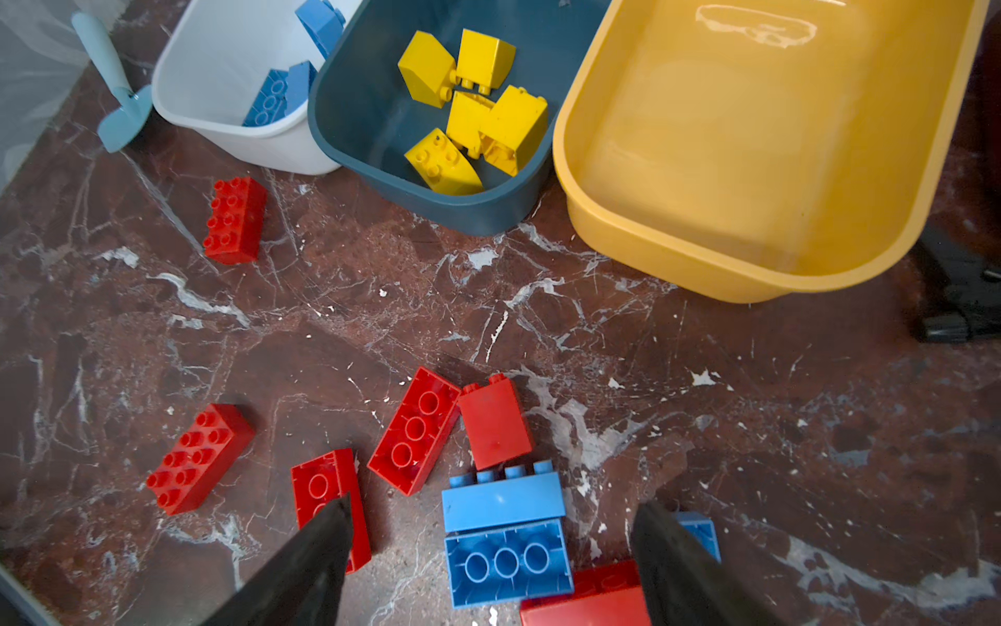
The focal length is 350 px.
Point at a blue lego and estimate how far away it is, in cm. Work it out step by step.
Pixel: (509, 564)
Edges: (448, 572), (567, 555)
Size in the image = √((567 - 448)² + (572 - 555)²) = 120 px
True size ≈ 6.4 cm
Depth = focal length × true size / size in the image = 350 × 6.4 / 120 = 18.7 cm
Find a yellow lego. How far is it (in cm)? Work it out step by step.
Pixel: (485, 53)
Edges: (459, 57), (509, 72)
Size in the image = √((509 - 459)² + (72 - 57)²) = 52 px
True size ≈ 3.9 cm
Depth = focal length × true size / size in the image = 350 × 3.9 / 52 = 26.2 cm
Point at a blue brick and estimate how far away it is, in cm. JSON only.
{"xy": [700, 522], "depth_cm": 17.1}
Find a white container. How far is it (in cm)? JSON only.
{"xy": [234, 37], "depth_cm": 31.4}
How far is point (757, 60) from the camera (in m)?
0.24
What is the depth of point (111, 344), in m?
0.30
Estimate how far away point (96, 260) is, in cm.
33.2
